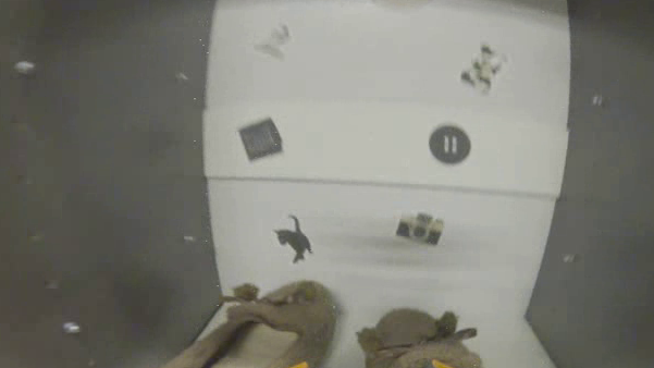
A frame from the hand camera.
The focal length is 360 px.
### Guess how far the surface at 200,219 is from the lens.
Roughly 326 millimeters.

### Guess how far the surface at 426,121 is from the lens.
Roughly 302 millimeters.

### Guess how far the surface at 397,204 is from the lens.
Roughly 315 millimeters.

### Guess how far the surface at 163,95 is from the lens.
Roughly 256 millimeters.

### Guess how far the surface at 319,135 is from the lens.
Roughly 316 millimeters.

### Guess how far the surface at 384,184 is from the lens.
Roughly 314 millimeters.

